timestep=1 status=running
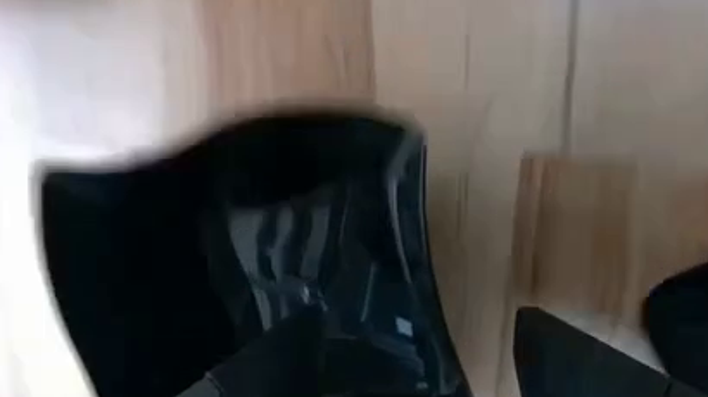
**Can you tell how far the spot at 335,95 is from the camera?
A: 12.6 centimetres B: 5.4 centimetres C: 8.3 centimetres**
A

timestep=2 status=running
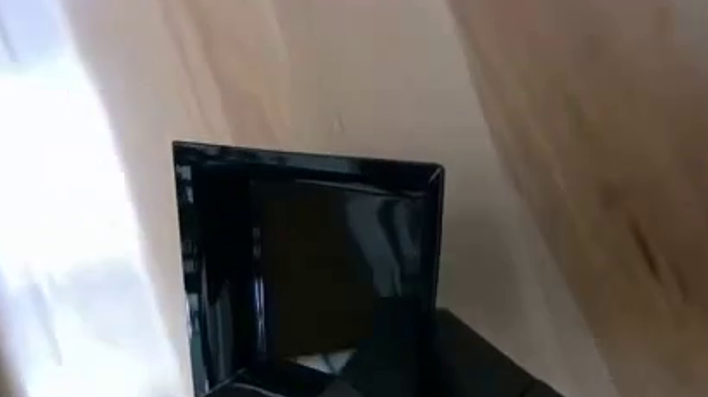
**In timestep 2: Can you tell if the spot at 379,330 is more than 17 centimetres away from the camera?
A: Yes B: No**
B

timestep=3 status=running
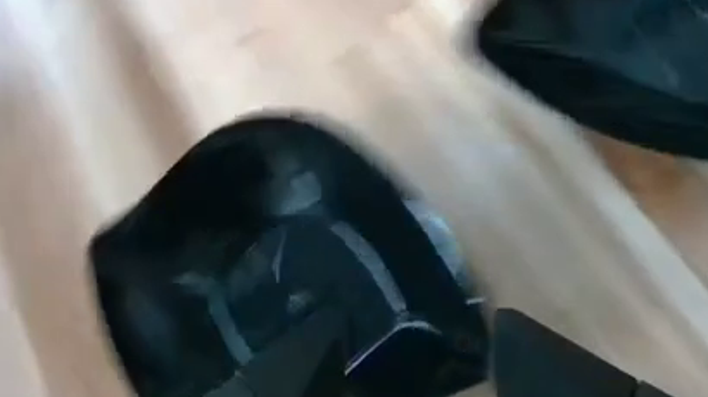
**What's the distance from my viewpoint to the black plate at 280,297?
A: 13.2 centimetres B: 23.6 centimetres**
A

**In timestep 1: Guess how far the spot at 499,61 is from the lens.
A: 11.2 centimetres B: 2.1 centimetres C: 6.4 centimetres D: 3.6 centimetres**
A

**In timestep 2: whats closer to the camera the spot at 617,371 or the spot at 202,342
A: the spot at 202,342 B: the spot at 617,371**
B

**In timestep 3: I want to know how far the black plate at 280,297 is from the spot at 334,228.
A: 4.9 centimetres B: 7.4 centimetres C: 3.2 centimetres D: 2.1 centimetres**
D

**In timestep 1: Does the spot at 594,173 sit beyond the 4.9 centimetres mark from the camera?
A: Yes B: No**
A

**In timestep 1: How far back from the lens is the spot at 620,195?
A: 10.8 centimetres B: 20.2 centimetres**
A

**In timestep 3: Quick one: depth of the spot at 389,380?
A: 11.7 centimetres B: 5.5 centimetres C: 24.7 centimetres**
A

